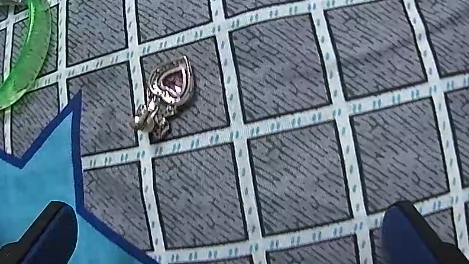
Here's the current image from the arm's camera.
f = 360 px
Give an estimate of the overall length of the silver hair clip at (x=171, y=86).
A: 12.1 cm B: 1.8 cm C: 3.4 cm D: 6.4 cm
C: 3.4 cm
